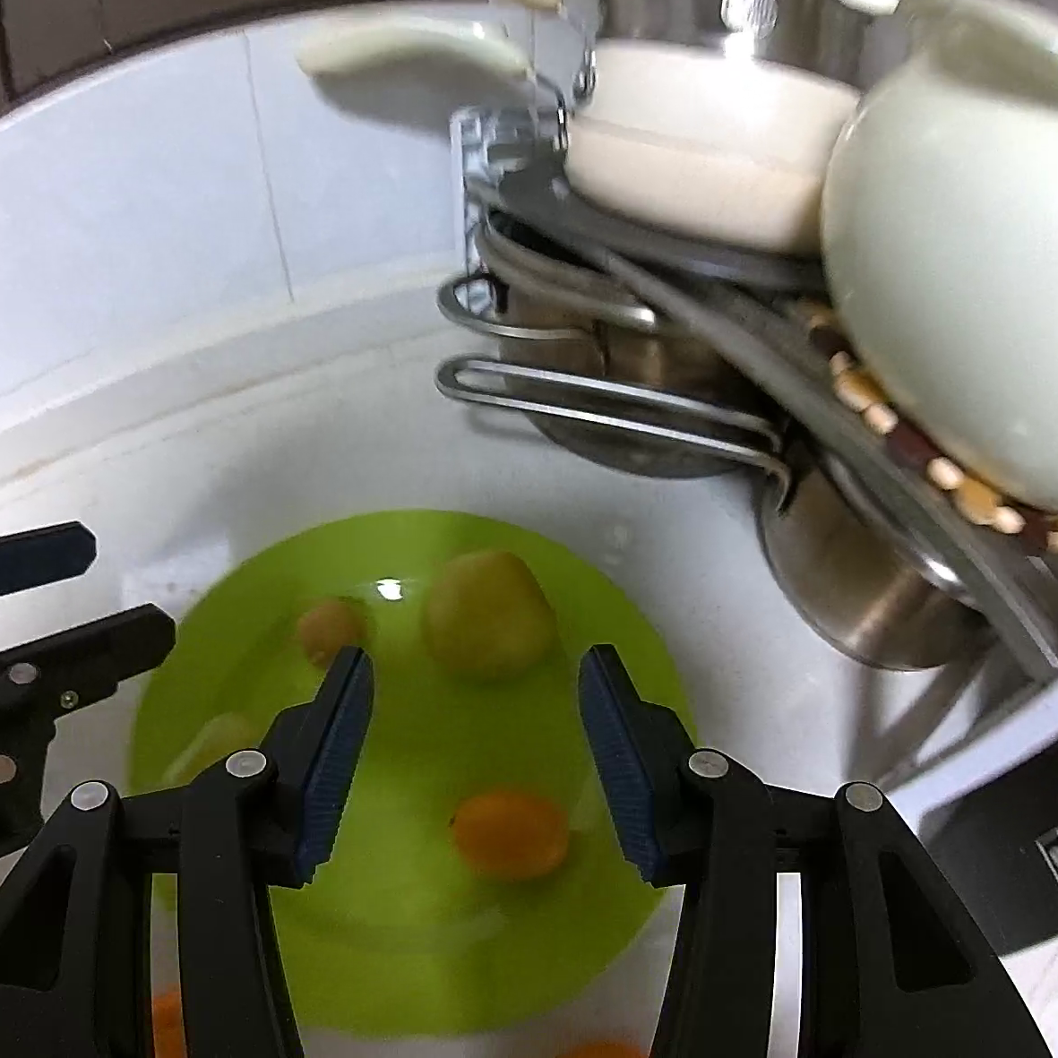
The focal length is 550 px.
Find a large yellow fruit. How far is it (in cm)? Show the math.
Location: (491, 615)
Opposite edges: (452, 560), (515, 676)
Span in pixels = sqrt((515 - 452)^2 + (676 - 560)^2) = 132 px
True span ≈ 4.8 cm
Distance = focal length * true span / span in pixels = 550 * 4.8 / 132 = 20.0 cm
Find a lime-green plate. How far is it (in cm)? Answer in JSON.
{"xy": [433, 745], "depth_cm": 19.8}
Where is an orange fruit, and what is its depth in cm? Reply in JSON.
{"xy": [511, 830], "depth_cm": 15.0}
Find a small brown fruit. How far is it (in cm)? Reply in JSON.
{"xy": [331, 629], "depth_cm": 20.9}
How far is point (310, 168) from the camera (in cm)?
29.3
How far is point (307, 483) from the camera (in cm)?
30.2
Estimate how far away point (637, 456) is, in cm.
28.4
